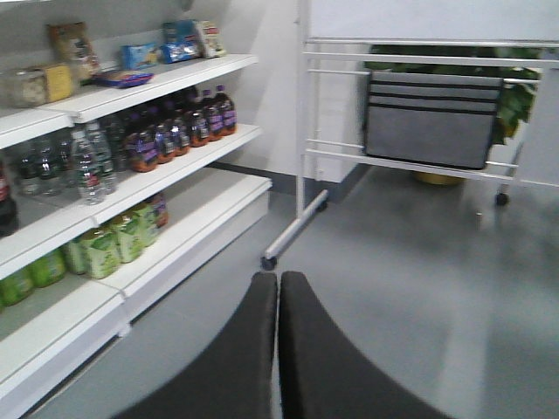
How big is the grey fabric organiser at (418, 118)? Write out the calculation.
Physical size ≈ 38.2 cm
Edge pixels: (368, 115), (492, 123)
Apparent size = sqrt((492 - 368)^2 + (123 - 115)^2) = 124 px
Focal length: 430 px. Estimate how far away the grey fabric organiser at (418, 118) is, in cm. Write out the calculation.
Depth = focal length * physical size / apparent size = 430 * 38.2 / 124 = 132.5 cm
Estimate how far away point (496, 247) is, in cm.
176.3
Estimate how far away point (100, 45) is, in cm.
153.9
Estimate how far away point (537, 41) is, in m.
1.186
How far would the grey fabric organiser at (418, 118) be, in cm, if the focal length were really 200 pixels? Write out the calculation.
Depth = focal length * physical size / apparent size = 200 * 38.2 / 124 = 61.6 cm
